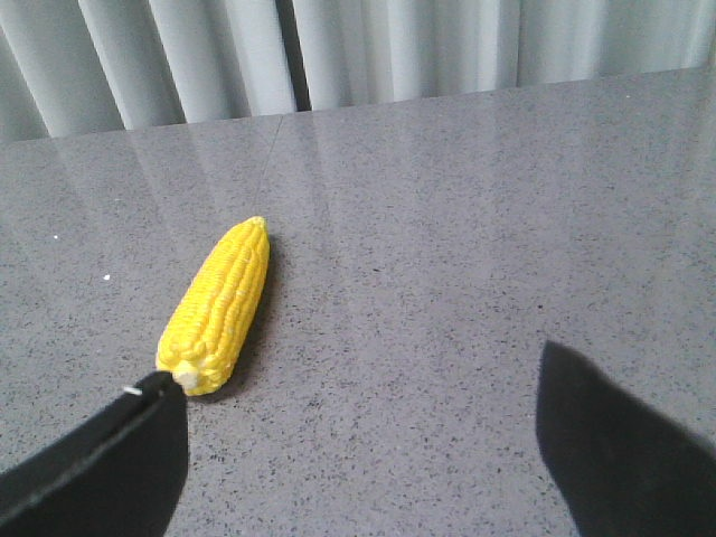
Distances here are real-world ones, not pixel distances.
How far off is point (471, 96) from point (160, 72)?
414mm

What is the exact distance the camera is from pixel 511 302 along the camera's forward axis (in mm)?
388

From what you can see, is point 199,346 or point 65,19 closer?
point 199,346

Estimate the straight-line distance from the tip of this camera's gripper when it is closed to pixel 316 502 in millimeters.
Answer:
195

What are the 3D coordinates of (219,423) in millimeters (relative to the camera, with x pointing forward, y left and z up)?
(333, 81, -101)

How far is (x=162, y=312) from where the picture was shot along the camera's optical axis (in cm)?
42.3

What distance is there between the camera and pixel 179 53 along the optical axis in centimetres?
70.4

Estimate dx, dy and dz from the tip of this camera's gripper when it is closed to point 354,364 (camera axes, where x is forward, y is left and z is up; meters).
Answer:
(0.242, 0.003, -0.039)

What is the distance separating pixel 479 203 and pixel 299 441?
27.8 cm

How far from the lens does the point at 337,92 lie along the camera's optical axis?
738 millimetres

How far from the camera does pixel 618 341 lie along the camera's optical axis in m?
0.348

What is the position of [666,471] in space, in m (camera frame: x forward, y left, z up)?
(0.074, -0.041, -0.029)

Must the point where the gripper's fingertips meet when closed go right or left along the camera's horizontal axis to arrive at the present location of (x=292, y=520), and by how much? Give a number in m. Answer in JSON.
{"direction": "left", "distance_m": 0.034}

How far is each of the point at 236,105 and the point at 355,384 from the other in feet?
1.778

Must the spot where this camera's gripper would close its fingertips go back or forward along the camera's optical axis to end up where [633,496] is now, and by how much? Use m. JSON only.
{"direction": "back", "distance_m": 0.034}

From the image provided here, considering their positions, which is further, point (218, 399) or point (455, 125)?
point (455, 125)

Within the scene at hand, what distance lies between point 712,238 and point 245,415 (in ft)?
1.186

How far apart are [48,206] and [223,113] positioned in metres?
0.269

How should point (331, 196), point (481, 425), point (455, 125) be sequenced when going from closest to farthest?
point (481, 425)
point (331, 196)
point (455, 125)

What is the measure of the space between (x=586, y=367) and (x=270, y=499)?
0.229 meters

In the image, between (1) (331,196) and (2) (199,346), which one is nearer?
(2) (199,346)

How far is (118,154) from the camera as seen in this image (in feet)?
2.258

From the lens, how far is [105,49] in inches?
27.43

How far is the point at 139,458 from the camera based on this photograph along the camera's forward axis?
94 mm

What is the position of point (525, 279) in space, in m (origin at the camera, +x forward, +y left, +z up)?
(0.406, -0.125, -0.017)

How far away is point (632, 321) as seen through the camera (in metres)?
0.360

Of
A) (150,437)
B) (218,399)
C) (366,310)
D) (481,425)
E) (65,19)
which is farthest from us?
(65,19)
